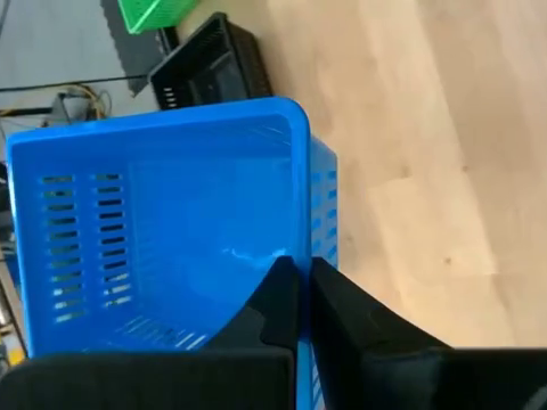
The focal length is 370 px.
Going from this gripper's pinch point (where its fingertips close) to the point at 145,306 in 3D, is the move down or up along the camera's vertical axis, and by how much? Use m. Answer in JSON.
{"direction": "down", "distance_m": 0.038}

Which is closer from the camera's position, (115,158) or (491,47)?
(115,158)

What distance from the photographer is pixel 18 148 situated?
16.3 centimetres

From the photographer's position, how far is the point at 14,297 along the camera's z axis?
212.5 cm

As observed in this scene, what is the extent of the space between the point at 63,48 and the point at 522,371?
10.503 ft

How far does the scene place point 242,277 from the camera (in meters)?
0.18

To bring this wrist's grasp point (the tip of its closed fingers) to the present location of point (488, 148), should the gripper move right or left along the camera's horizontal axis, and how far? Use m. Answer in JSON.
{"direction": "right", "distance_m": 0.156}

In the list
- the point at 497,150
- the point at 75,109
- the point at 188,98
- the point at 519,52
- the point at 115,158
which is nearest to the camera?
the point at 115,158

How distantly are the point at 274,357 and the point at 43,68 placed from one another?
3630mm

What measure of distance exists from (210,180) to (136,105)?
2.23m

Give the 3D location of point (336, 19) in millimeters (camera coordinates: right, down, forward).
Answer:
(59, -172, 343)

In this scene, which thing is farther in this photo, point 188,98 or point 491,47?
point 188,98

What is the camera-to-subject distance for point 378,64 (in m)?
0.33

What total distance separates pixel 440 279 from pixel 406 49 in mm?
205

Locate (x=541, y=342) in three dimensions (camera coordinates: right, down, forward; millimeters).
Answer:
(216, 110, 291)

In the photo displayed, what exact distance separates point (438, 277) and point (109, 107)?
8.183ft

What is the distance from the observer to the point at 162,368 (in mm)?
35

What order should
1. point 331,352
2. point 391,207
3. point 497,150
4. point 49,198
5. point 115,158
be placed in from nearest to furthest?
point 331,352
point 49,198
point 115,158
point 497,150
point 391,207

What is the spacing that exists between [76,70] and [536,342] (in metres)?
2.96

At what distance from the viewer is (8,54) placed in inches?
134.64

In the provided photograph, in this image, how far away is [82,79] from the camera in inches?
99.37

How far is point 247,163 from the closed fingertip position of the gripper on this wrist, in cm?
8.0

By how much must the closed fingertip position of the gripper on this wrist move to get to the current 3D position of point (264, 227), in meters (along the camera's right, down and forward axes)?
(-0.015, -0.010, 0.065)

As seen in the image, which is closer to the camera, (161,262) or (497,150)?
(161,262)

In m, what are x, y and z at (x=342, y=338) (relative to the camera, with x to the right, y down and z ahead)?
(0.013, 0.025, 0.068)

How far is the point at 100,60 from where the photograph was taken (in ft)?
7.53

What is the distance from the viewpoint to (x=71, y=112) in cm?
275.0
